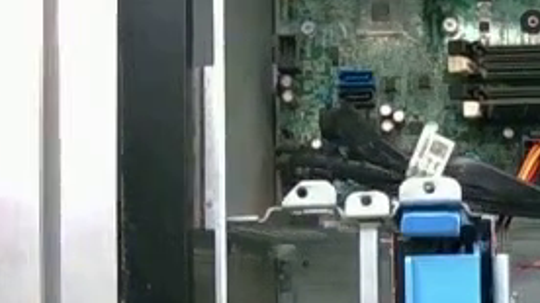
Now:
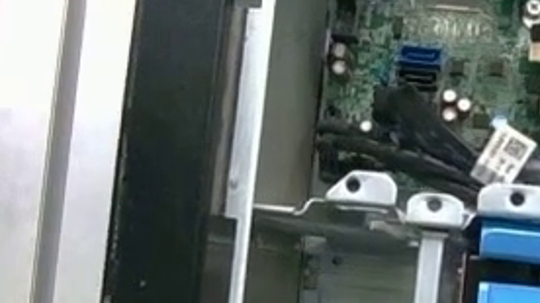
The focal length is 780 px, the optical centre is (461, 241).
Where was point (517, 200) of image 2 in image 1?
[429, 188]
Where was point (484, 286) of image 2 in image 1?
[408, 259]
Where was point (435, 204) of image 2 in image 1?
[366, 199]
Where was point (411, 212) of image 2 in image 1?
[349, 208]
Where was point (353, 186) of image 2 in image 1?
[302, 194]
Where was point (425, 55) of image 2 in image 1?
[360, 77]
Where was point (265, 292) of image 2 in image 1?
[246, 294]
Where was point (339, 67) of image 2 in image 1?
[288, 95]
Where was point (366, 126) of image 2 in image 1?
[317, 143]
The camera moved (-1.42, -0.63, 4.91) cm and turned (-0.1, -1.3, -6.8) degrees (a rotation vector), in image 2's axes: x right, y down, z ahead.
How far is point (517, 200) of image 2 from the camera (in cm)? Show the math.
Same point in image 1: (429, 188)
Lens distortion: small
Corrected for the turn = (429, 188) rotated by (0.1, 1.3, 6.8) degrees = (453, 184)
Parallax in x = 453 - 517 = -64 px
Pixels from centre = 453 - 461 = -8 px
Depth = (focal length * move right - pixels from centre * move ahead) / parallax = (780 * (-1.42) - (-8) * 4.91) / (-64) = (-1107.6 - (-39.28)) / (-64) = -1068.32 / (-64) = 16.7 cm
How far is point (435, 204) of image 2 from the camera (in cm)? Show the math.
Same point in image 1: (366, 199)
Lens distortion: small
Corrected for the turn = (366, 199) rotated by (0.1, 1.3, 6.8) degrees = (390, 188)
Parallax in x = 390 - 435 = -45 px
Pixels from centre = 390 - 461 = -71 px
Depth = (focal length * move right - pixels from centre * move ahead) / parallax = (780 * (-1.42) - (-71) * 4.91) / (-45) = (-1107.6 - (-348.61)) / (-45) = -758.99 / (-45) = 16.9 cm
